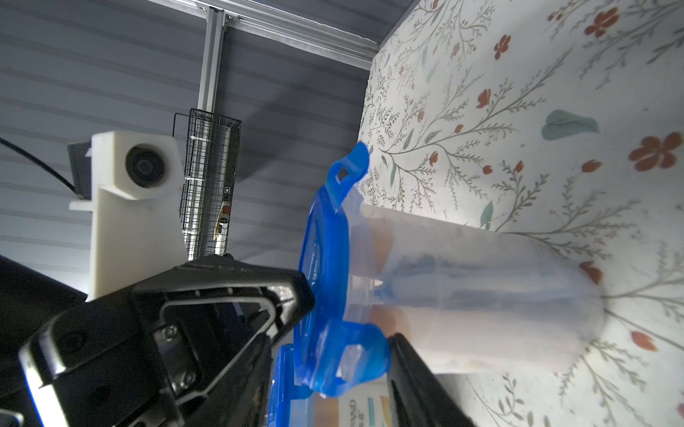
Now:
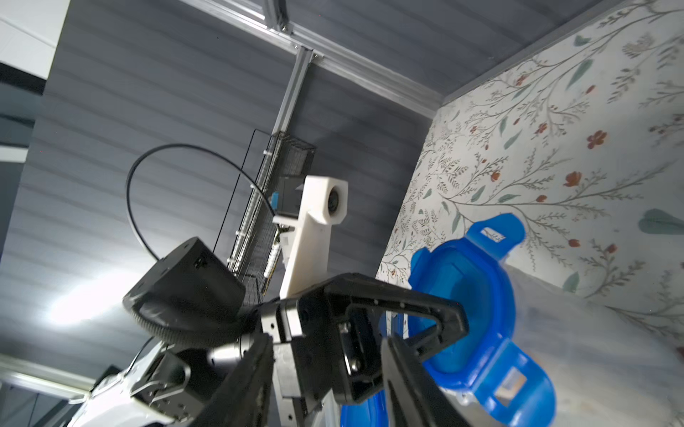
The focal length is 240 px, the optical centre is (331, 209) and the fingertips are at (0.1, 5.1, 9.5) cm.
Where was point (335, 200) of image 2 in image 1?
[156, 166]
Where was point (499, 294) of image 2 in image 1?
[334, 248]
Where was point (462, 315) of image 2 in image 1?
[300, 288]
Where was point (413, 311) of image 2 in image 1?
[243, 296]
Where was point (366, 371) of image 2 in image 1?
[200, 384]
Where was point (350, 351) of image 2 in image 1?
[179, 363]
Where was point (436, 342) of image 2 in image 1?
[274, 328]
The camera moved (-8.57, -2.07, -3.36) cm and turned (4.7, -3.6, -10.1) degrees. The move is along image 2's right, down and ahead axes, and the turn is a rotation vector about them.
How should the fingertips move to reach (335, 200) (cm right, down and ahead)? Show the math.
Match in image 1: (156, 166)
Lens distortion: small
Without the rotation = (156, 166) rotated by (-4.7, 3.6, 10.1) degrees = (188, 160)
Parallax in x = 188 − 335 = -147 px
Pixels from centre = 188 − 331 = -143 px
Depth = (focal length × move right − pixels from centre × move ahead) / parallax = (240 × (-8.57) − (-143) × (-3.36)) / (-147) = (-2056.8 − 480.48) / (-147) = -2537.28 / (-147) = 17.3 cm
Right of the camera = (x − centre x) × depth / focal length = (335 − 331) × 17.3 / 240 = 0.3 cm
Down from the camera = (y − centre y) × depth / focal length = (200 − 209) × 17.3 / 240 = -0.6 cm
From the fingertips = (right, down, depth) − fingertips = (0.3, -0.6, 17.3) − (0.1, 5.1, 9.5) = (0.2, -5.7, 7.8) cm
Between the fingers? no
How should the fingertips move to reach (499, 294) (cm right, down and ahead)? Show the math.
Match in image 1: (334, 248)
Lens distortion: small
Without the rotation = (334, 248) rotated by (-4.7, 3.6, 10.1) degrees = (340, 270)
Parallax in x = 340 − 499 = -159 px
Pixels from centre = 340 − 331 = 9 px
Depth = (focal length × move right − pixels from centre × move ahead) / parallax = (240 × (-8.57) − 9 × (-3.36)) / (-159) = (-2056.8 − (-30.24)) / (-159) = -2026.56 / (-159) = 12.7 cm
Right of the camera ≈ 8.9 cm
Down from the camera ≈ 4.2 cm
From the fingertips = (right, down, depth) − fingertips = (8.9, 4.2, 12.7) − (0.1, 5.1, 9.5) = (8.8, -0.9, 3.2) cm
Between the fingers? no
